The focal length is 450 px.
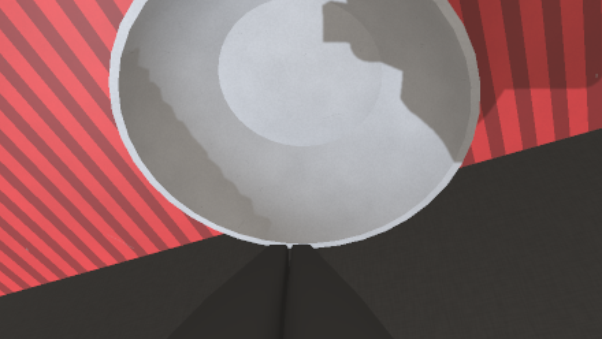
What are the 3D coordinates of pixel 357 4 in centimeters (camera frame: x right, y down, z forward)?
(2.1, -6.0, 16.0)

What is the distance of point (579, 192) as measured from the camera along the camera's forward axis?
1.539 ft

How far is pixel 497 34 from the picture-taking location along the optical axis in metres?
0.172

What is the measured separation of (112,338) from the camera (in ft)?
1.948

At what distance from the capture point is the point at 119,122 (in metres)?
0.159

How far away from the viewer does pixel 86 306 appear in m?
0.666

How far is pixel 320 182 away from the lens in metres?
0.203

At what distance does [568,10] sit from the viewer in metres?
0.164

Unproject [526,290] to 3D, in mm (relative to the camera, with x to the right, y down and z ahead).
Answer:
(211, 113, 413)

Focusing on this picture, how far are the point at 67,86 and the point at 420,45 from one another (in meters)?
0.148

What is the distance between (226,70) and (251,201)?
0.057 meters

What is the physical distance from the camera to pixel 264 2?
165 millimetres

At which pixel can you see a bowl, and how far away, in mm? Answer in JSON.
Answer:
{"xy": [294, 86], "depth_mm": 186}
